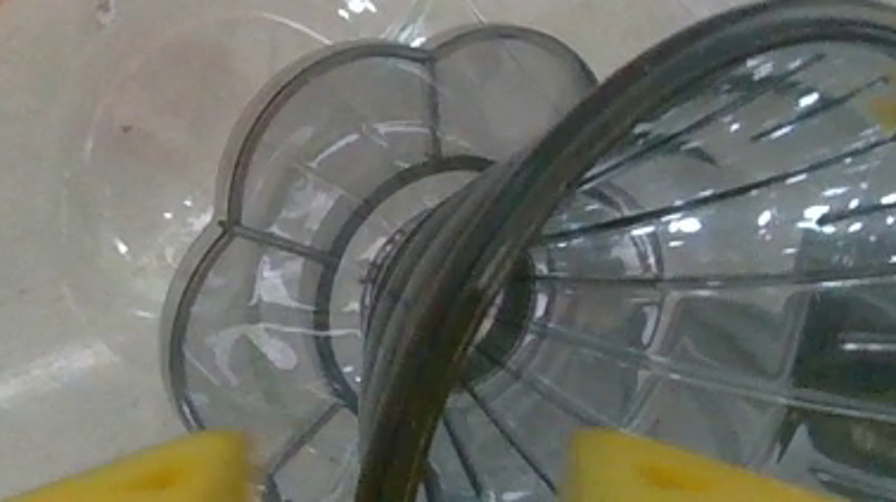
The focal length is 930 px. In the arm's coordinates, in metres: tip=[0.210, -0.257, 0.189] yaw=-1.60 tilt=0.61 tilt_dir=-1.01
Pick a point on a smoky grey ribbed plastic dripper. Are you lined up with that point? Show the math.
Smoky grey ribbed plastic dripper: at (771, 266)
Where the gripper would land if lowered straight down: (216, 314)
Offset right in the picture: about 0.073 m
Offset up in the picture: about 0.007 m
Picture right, in the arm's axes = (cos(yaw), sin(yaw)) = (cos(-1.60), sin(-1.60)) = (-0.029, -1.000)
Picture up, in the arm's axes = (-sin(yaw), cos(yaw)) = (1.000, -0.029)
Move = offset right * picture right + offset up * picture up = 0.073 * (-0.029, -1.000) + 0.007 * (1.000, -0.029) = (0.005, -0.073) m
Target = tip + move = (0.210, -0.257) + (0.005, -0.073) = (0.215, -0.330) m
Distance to move = sqrt(0.005^2 + (-0.073)^2) = 0.073 m
Lined up (within 0.02 m)? 0.073 >= 0.02, so no
